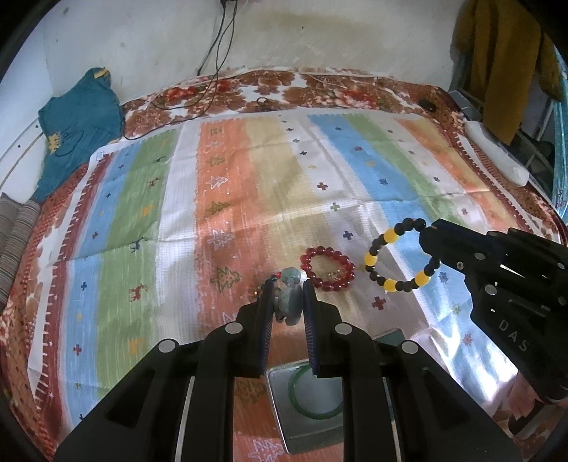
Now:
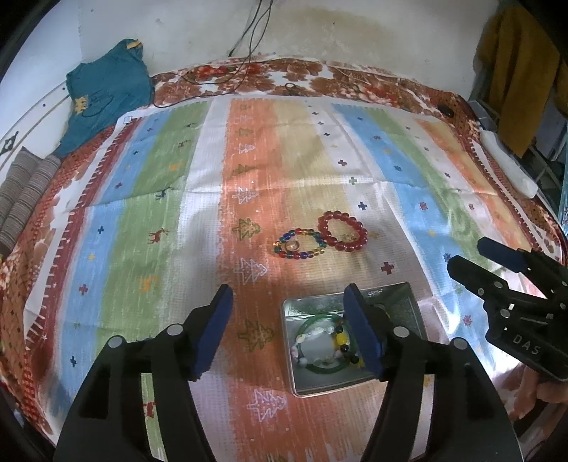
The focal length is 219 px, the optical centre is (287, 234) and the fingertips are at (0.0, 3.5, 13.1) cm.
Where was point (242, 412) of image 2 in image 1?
[245, 460]
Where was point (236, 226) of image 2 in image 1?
[214, 277]
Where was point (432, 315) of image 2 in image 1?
[429, 346]
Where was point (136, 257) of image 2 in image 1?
[121, 316]
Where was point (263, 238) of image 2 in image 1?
[243, 288]
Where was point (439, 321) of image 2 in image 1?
[436, 350]
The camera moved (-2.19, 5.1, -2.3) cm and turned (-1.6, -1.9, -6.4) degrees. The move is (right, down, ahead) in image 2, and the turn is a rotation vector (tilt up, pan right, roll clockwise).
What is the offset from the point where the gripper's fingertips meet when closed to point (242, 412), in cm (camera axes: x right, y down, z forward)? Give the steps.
Match in image 1: (245, 460)
Lens distortion: too large to triangulate
Estimated depth ≈ 16.8 cm
Right of the camera ≈ -4.7 cm
Down from the camera ≈ 18.5 cm
Offset = (right, down, depth) - fingertips = (-4.7, 18.5, 16.8) - (0.0, 3.5, 13.1) = (-4.7, 15.0, 3.7) cm
Would closing now pinch that exact spot? no
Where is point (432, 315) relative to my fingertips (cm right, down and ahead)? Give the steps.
Match in image 1: (429, 346)
Lens distortion: too large to triangulate
Estimated depth ≈ 23.6 cm
Right of the camera ≈ 19.8 cm
Down from the camera ≈ 11.1 cm
Offset = (right, down, depth) - fingertips = (19.8, 11.1, 23.6) - (0.0, 3.5, 13.1) = (19.8, 7.6, 10.5) cm
Would closing now pinch that exact spot? no
